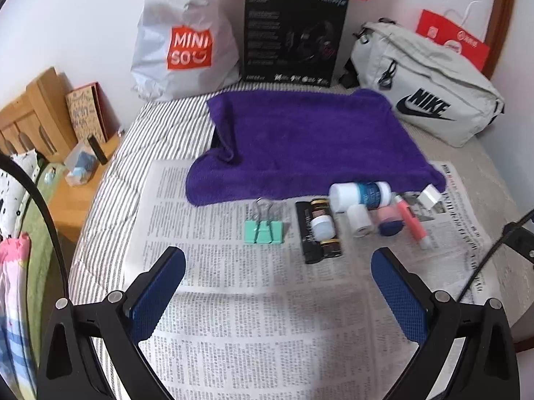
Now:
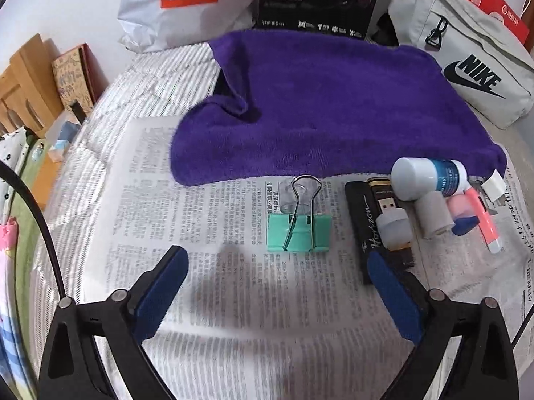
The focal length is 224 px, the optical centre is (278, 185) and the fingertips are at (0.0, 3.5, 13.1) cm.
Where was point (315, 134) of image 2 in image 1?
[276, 173]
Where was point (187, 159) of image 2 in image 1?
[196, 190]
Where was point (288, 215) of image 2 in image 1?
[255, 221]
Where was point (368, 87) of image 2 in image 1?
[326, 130]
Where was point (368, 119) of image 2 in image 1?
[323, 155]
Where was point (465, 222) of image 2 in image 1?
[390, 225]
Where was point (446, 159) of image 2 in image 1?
[373, 181]
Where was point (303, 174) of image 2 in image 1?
[268, 198]
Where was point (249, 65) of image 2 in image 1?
[236, 120]
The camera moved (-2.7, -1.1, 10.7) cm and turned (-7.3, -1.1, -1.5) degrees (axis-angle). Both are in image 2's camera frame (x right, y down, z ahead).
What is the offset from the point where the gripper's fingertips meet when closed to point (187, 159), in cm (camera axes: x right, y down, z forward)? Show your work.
Match in image 1: (196, 190)
Lens distortion: too large to triangulate
Estimated depth ≈ 15.5 cm
Right of the camera ≈ -6.8 cm
Down from the camera ≈ -1.9 cm
From the fingertips = (right, down, depth) − fingertips = (-6.8, -1.9, 15.5) − (0.0, 3.5, 13.1) = (-6.8, -5.4, 2.4) cm
If I closed now, would that point be between the fingertips? no
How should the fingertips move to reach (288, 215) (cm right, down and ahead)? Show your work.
Match in image 1: (255, 221)
Lens distortion: small
Without the rotation = (255, 221) rotated by (7.3, 1.1, 1.5) degrees = (259, 192)
Disparity in x = 259 − 288 = -29 px
Pixels from centre = 259 − 278 = -19 px
Depth = (focal length × move right − pixels from centre × move ahead) ÷ disparity = (224 × (-2.7) − (-19) × 10.7) ÷ (-29) = (-604.8 − (-203.3)) ÷ (-29) = -401.5 ÷ (-29) = 13.8 cm
Right of the camera = (x − centre x) × depth ÷ focal length = (288 − 278) × 13.8 ÷ 224 = 0.6 cm
Down from the camera = (y − centre y) × depth ÷ focal length = (215 − 185) × 13.8 ÷ 224 = 1.8 cm
From the fingertips = (right, down, depth) − fingertips = (0.6, 1.8, 13.8) − (0.0, 3.5, 13.1) = (0.6, -1.7, 0.7) cm
If I closed now, would that point be between the fingertips? maybe
